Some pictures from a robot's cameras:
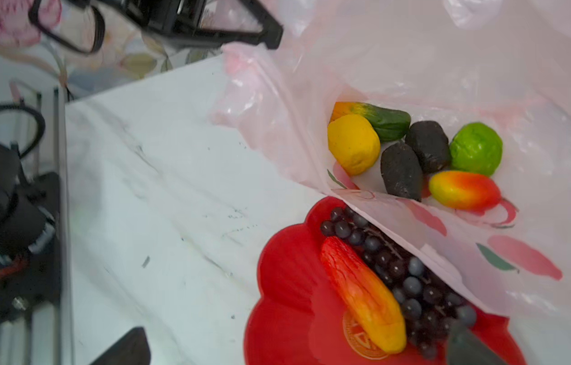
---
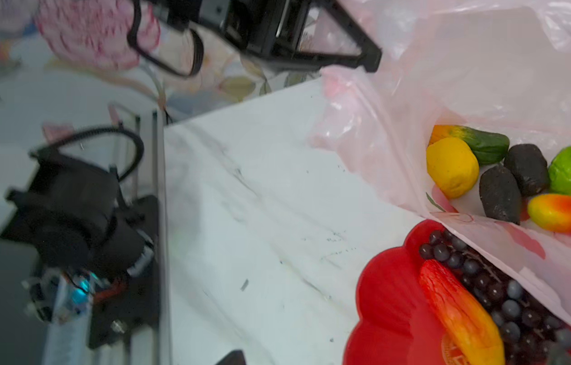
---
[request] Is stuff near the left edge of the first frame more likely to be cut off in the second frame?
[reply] No
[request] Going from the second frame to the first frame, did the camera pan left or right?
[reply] Right
